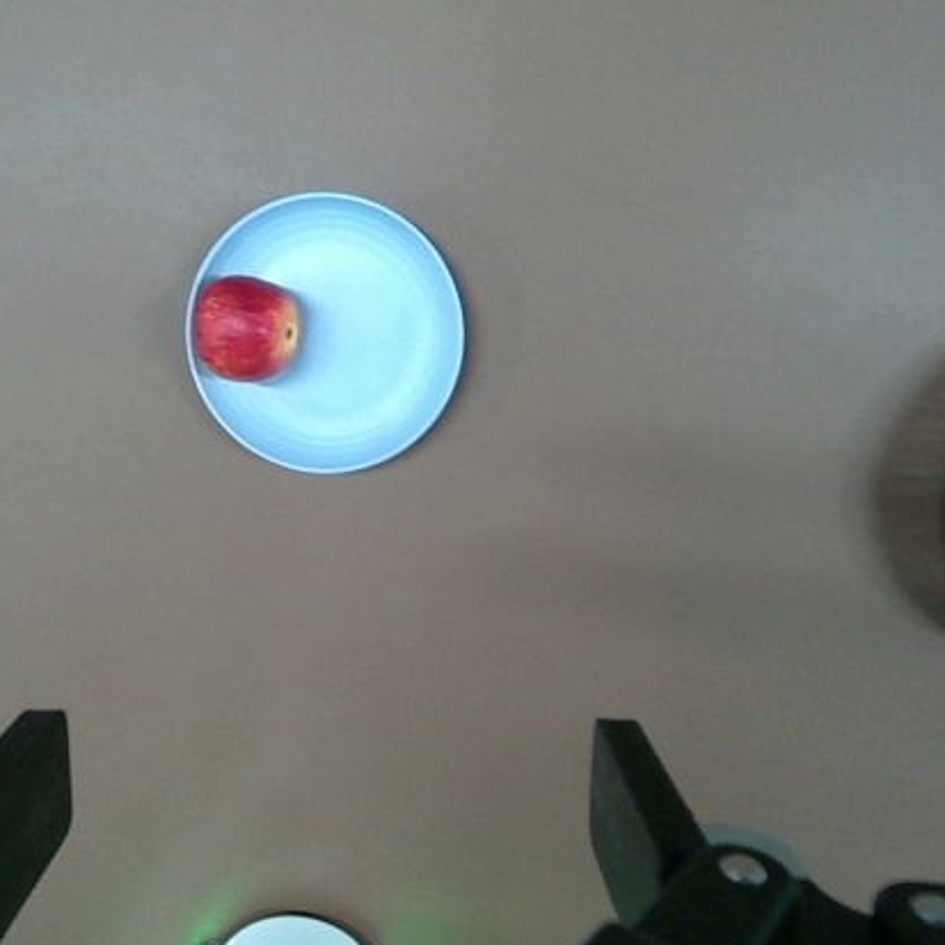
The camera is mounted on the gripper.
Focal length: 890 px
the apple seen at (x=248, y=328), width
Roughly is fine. 7 centimeters
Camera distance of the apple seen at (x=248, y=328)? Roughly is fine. 59 centimeters
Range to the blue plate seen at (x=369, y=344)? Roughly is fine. 65 centimeters
